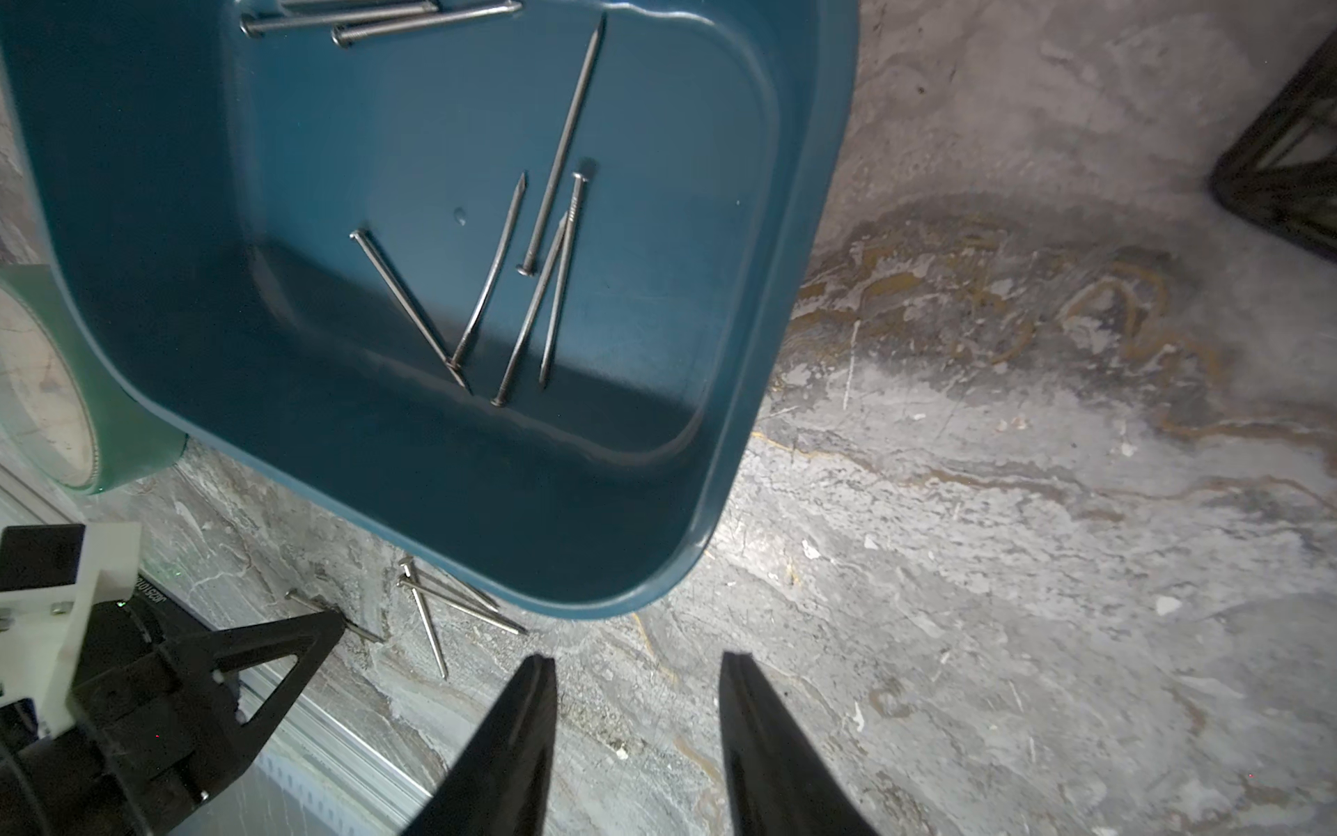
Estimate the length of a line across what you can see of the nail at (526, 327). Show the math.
Actual size ≈ 7.9 cm
Endpoints: (497, 406), (565, 223)
Size in the image = √((565 - 497)² + (406 - 223)²) = 195 px
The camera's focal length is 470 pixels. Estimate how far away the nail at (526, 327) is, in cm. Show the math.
Depth = focal length × actual size / size in the image = 470 × 7.9 / 195 = 19.0 cm
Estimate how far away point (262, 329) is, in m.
0.23
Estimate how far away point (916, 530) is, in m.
0.18
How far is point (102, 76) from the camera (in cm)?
17.6
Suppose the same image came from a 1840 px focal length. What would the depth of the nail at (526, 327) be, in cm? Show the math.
Depth = focal length × actual size / size in the image = 1840 × 7.9 / 195 = 74.5 cm
